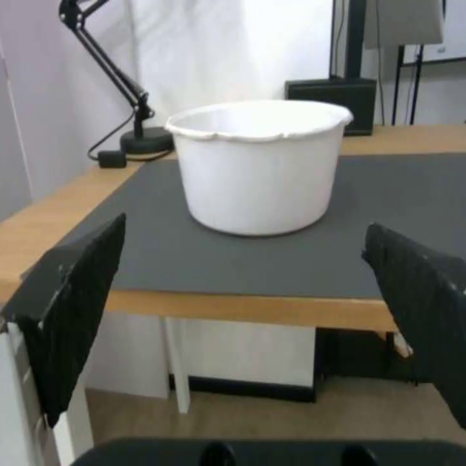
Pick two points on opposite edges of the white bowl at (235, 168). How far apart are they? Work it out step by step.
Actual span ≈ 18.8 cm
Endpoints: (180, 170), (336, 165)
Span in pixels = √((336 − 180)² + (170 − 165)²) = 156 px
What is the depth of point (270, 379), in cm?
118.2
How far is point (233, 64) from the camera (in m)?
0.872
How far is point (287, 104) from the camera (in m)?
0.498
